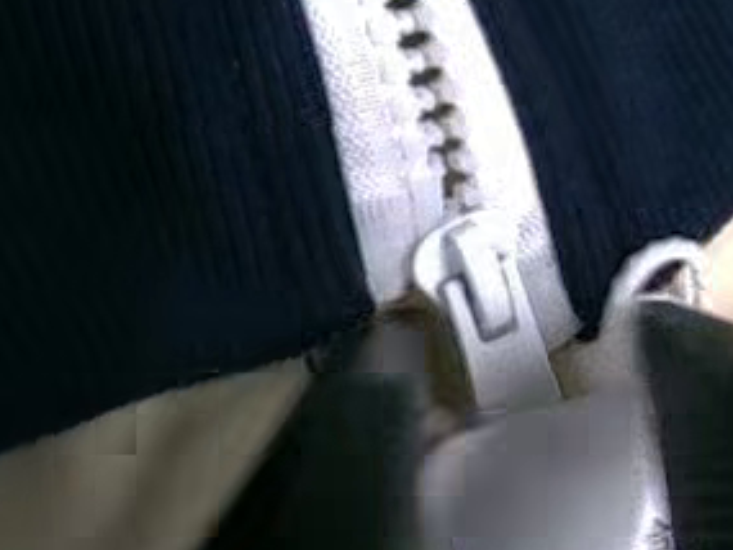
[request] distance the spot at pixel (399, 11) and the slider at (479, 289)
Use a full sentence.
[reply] Measured in 3D, the distance from the spot at pixel (399, 11) to the slider at (479, 289) is 2.7 cm.
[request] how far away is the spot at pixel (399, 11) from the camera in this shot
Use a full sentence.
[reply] The camera depth at the spot at pixel (399, 11) is 9.3 cm.
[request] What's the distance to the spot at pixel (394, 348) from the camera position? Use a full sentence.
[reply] The depth of the spot at pixel (394, 348) is 8.3 cm.
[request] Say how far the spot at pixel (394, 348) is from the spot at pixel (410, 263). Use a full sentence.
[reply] The real-world distance between the spot at pixel (394, 348) and the spot at pixel (410, 263) is approximately 1.3 cm.
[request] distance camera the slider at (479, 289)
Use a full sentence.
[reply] The camera is separated from the slider at (479, 289) by 9.6 cm.
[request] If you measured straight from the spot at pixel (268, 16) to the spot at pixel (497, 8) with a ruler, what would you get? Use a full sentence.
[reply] From the spot at pixel (268, 16) to the spot at pixel (497, 8) it is 2.2 cm.
